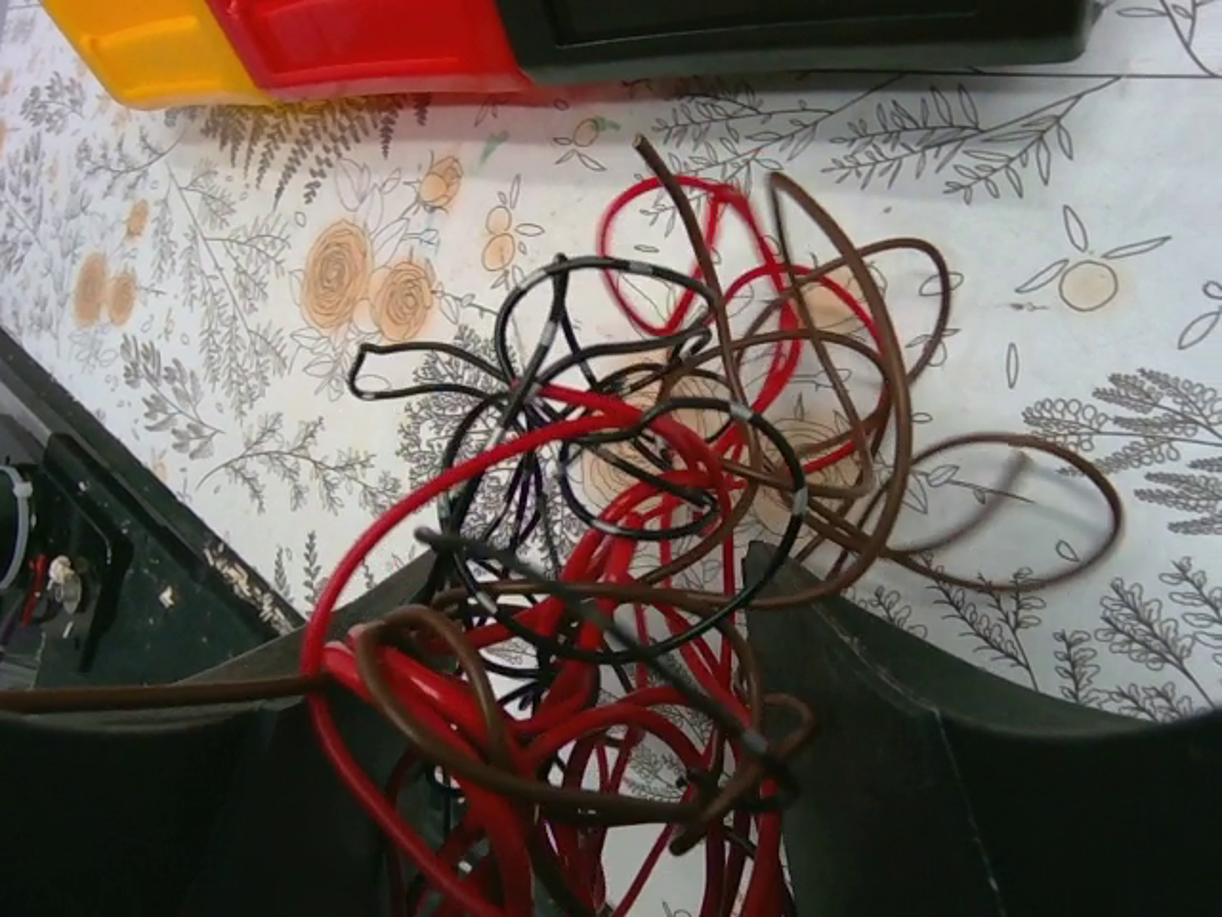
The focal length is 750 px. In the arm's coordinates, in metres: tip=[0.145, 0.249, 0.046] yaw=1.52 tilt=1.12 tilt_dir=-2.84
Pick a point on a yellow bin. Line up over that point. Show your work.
Yellow bin: at (159, 52)
Where the gripper would land: (687, 564)
Error right in the image ≈ -0.193 m
Error up in the image ≈ 0.185 m
Image right, in the arm's axes = (cos(yaw), sin(yaw)) = (cos(1.52), sin(1.52)) = (0.051, 0.999)
Image up, in the arm's axes = (-sin(yaw), cos(yaw)) = (-0.999, 0.051)
Move = error right × image right + error up × image up = -0.193 × (0.051, 0.999) + 0.185 × (-0.999, 0.051) = (-0.195, -0.183) m
New position = tip + move = (0.145, 0.249) + (-0.195, -0.183) = (-0.050, 0.066) m
Distance to move = √((-0.195)² + (-0.183)²) = 0.267 m
Lined up to begin with (within 0.02 m)? 0.267 ≥ 0.02, so no
